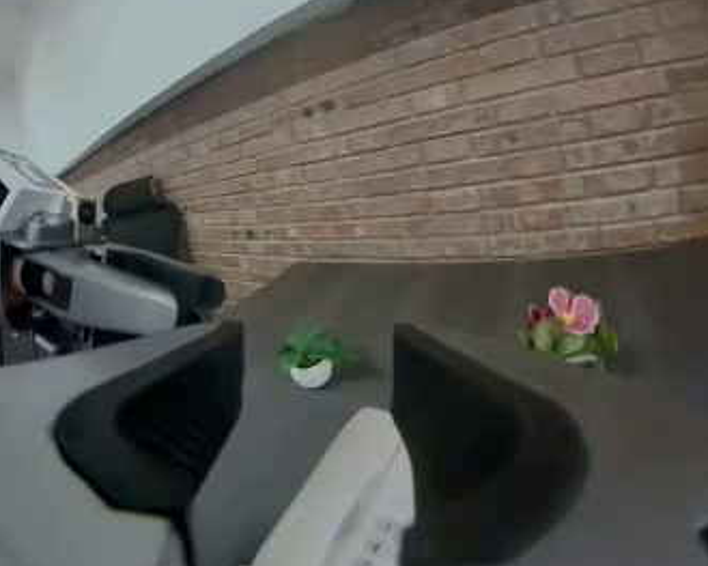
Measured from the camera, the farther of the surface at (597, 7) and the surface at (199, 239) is the surface at (199, 239).
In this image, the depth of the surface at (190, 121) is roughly 104.4 centimeters.
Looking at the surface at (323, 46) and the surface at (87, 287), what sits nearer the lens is the surface at (87, 287).
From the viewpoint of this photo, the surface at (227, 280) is 136.3 centimeters away.
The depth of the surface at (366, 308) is 69.4 centimeters.
